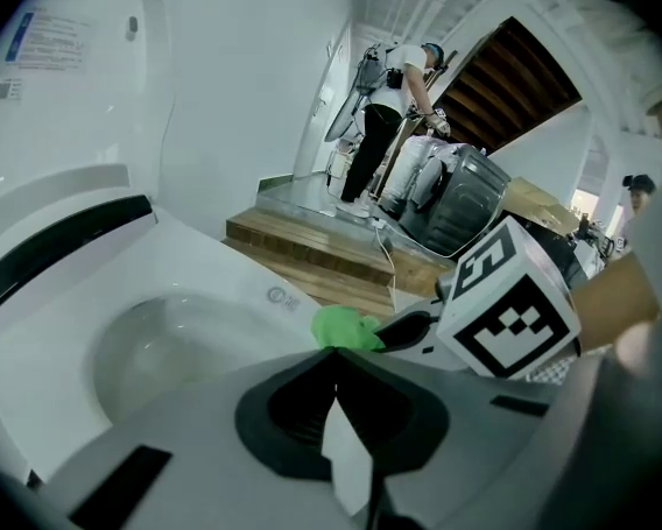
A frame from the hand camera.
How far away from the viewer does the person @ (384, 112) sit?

36.8 inches

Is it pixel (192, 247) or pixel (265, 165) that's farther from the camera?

pixel (265, 165)

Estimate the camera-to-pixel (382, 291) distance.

38.9 inches

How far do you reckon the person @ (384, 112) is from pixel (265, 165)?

35.5 inches

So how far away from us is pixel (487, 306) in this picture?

2.8 inches

